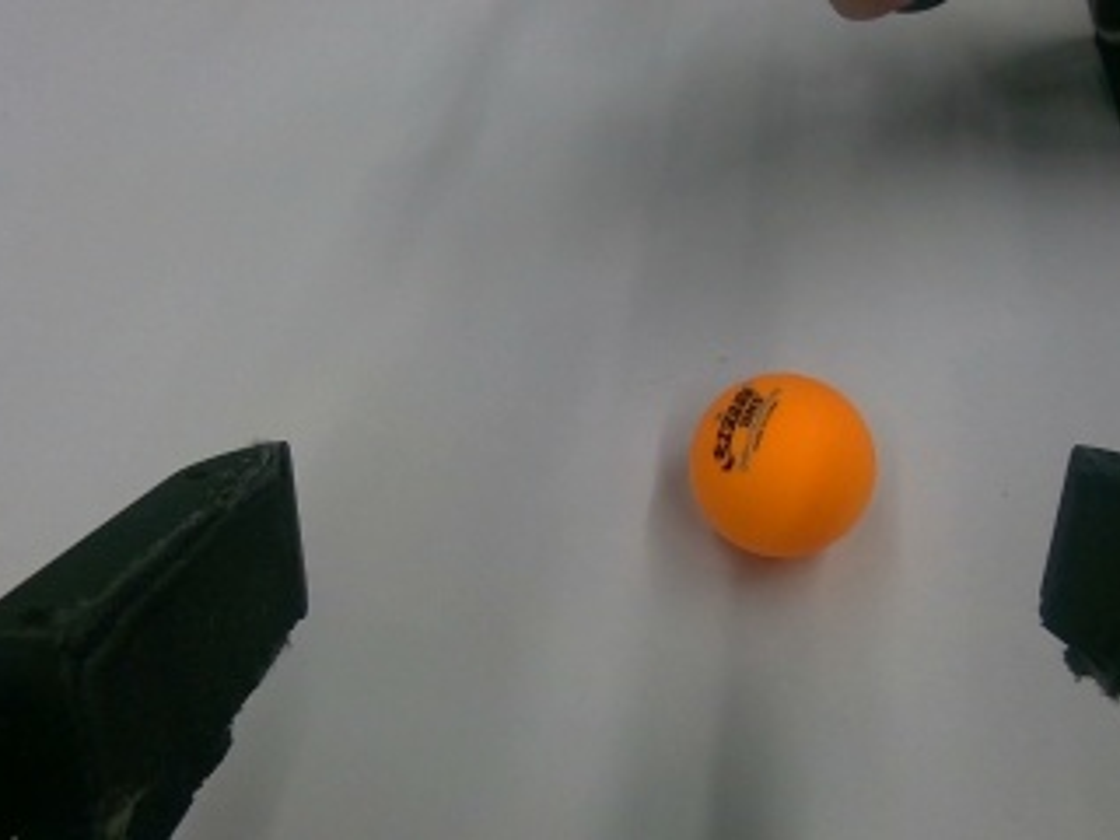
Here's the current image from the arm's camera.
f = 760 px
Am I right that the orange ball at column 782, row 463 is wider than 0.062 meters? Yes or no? no
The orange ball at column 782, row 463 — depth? about 15.3 centimeters
